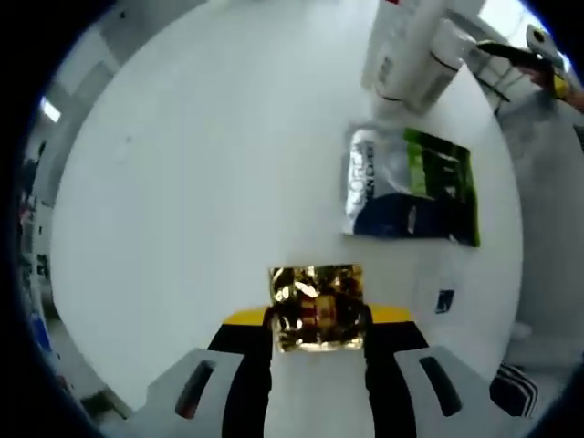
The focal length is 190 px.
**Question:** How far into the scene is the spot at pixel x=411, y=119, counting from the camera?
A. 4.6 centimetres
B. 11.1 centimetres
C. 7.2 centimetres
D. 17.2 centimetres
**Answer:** D

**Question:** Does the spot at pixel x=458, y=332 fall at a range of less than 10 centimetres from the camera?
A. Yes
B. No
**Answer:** B

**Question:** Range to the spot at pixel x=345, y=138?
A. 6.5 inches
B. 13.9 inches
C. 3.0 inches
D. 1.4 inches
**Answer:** A

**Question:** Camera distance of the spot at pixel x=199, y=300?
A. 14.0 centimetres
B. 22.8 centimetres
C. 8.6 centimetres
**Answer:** A

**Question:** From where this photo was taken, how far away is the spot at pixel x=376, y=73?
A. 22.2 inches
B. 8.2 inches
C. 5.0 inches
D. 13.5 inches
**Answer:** C

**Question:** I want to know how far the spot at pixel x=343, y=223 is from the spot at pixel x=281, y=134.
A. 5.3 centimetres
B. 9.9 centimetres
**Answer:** B

